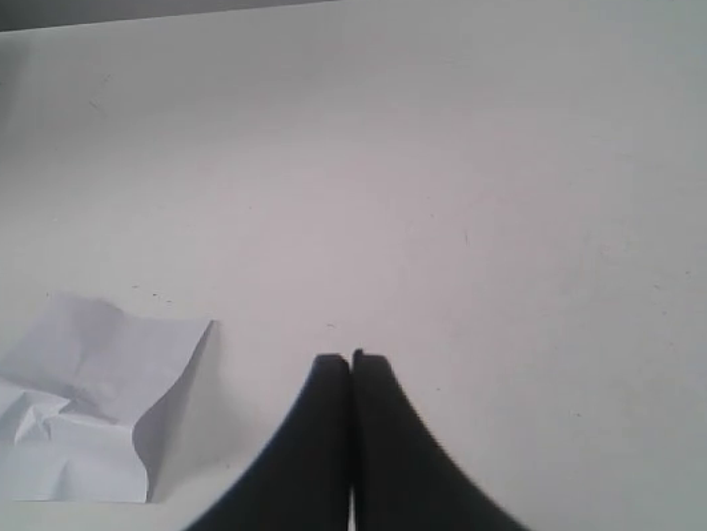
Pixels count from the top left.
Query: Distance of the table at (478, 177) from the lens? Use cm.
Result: 51.7
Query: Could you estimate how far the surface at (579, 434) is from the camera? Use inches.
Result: 14.8
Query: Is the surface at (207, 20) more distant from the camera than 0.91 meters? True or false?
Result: False.
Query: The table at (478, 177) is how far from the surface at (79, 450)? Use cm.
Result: 33.8
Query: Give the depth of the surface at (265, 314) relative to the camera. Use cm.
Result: 43.4
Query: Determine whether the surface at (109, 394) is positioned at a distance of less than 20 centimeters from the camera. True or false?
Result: False.
